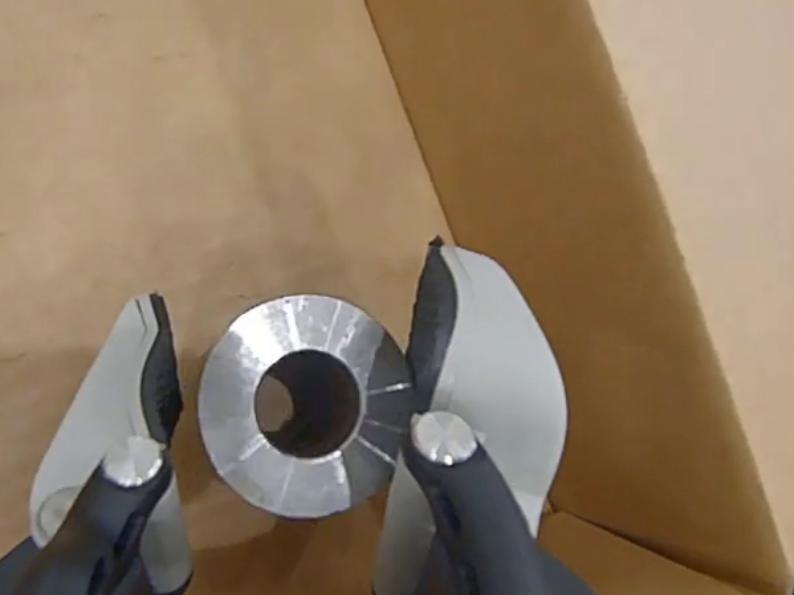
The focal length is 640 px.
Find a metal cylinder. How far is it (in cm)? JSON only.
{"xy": [336, 448], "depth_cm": 10.7}
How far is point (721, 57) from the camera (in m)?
0.130
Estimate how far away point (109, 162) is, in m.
0.154
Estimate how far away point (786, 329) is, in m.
0.119
